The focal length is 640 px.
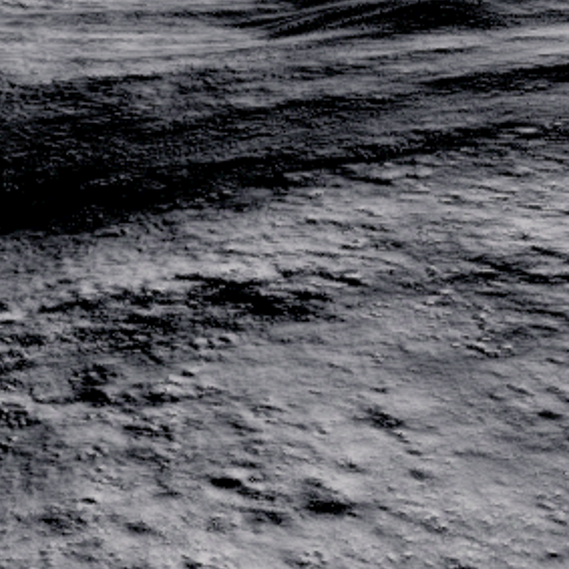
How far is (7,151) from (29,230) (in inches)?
718

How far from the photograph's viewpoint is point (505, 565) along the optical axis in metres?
9.07

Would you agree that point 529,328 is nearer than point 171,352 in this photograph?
Yes

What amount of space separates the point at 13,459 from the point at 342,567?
908 centimetres

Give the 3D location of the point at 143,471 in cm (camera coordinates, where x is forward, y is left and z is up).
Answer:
(1323, 300, -401)

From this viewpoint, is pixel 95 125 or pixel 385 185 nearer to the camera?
pixel 385 185

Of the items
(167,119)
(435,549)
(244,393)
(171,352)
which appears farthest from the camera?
(167,119)

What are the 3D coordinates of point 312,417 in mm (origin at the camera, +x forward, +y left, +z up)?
(14193, -634, -3030)

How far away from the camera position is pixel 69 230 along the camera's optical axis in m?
37.8

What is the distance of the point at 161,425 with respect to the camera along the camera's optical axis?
1507 centimetres

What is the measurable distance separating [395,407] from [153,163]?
35396 millimetres

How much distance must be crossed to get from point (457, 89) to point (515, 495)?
44.4 m

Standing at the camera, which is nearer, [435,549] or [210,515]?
[435,549]

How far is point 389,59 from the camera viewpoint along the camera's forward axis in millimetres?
68720

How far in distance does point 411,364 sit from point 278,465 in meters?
4.84

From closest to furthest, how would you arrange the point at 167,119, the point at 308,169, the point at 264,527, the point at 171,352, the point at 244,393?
1. the point at 264,527
2. the point at 244,393
3. the point at 171,352
4. the point at 308,169
5. the point at 167,119

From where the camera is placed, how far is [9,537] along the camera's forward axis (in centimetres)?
1174

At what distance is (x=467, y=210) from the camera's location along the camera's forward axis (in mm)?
26925

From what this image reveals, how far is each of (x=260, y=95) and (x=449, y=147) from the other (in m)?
26.7

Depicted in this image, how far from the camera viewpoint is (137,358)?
63.3 feet

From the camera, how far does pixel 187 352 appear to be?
62.2 feet

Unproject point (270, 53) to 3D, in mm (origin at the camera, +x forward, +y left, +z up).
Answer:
(84626, 1739, 27671)

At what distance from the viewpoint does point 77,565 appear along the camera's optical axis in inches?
416
